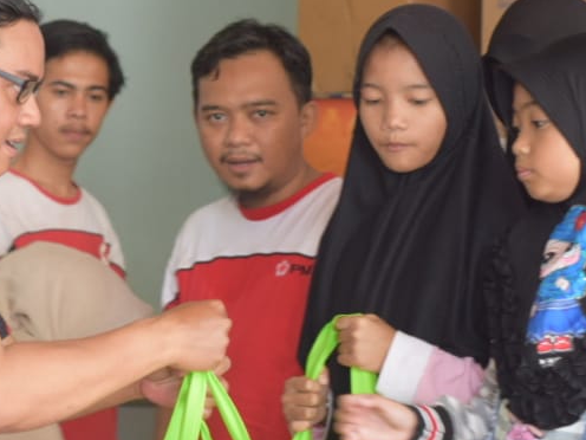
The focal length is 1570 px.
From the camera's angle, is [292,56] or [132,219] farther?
[132,219]

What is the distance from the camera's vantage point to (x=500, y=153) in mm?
2483

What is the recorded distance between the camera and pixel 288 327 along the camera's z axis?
116 inches

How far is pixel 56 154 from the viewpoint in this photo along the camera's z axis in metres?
3.60

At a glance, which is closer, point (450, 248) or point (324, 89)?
point (450, 248)

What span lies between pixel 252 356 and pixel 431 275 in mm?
664

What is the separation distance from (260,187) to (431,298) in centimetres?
83

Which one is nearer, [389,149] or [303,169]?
[389,149]

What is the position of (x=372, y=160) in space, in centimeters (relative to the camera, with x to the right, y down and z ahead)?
(13, -10, 256)

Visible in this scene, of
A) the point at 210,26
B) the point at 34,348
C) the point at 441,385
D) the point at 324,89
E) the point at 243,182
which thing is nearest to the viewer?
the point at 34,348

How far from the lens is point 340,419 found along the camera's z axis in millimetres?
2203

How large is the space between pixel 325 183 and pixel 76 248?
614 millimetres

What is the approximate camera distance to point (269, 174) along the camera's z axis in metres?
3.14

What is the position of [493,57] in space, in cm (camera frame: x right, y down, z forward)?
(32, -26, 253)

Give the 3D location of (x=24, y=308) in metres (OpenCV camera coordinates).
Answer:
(-0.53, 0.17, 3.07)

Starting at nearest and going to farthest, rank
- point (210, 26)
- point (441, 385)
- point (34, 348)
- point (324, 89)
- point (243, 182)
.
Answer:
point (34, 348) < point (441, 385) < point (243, 182) < point (324, 89) < point (210, 26)

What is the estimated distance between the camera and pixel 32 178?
142 inches

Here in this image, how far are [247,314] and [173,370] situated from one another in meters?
0.83

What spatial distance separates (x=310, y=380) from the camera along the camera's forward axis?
7.40 ft

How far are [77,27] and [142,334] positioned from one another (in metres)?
1.91

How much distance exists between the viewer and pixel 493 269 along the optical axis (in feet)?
7.34

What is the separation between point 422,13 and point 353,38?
1.90m

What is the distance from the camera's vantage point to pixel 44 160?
3606mm
